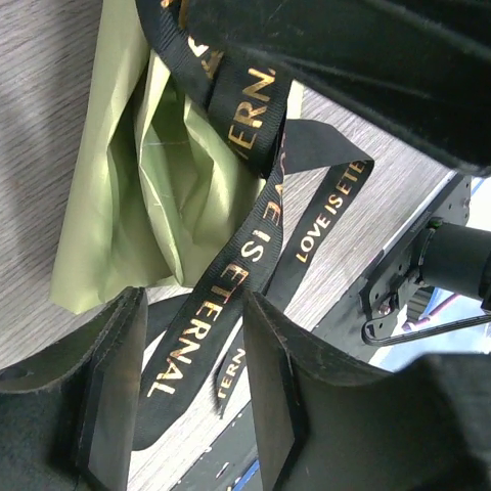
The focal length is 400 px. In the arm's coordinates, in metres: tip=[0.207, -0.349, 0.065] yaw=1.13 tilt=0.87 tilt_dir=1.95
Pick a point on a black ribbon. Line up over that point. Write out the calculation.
Black ribbon: at (243, 97)
Going straight down, the gripper lands at: (193, 296)
Offset right in the picture ≈ 0.014 m
Offset up in the picture ≈ 0.069 m
Picture right, in the arm's axes = (cos(yaw), sin(yaw)) = (cos(1.13), sin(1.13)) = (0.427, 0.904)
Picture up, in the arm's axes = (-sin(yaw), cos(yaw)) = (-0.904, 0.427)
Move = offset right × picture right + offset up × picture up = 0.014 × (0.427, 0.904) + 0.069 × (-0.904, 0.427) = (-0.056, 0.042) m
Target = tip + move = (0.207, -0.349) + (-0.056, 0.042) = (0.151, -0.307) m
Distance to move = √((-0.056)² + 0.042²) = 0.070 m
Lined up to begin with (within 0.02 m)? 0.070 ≥ 0.02, so no
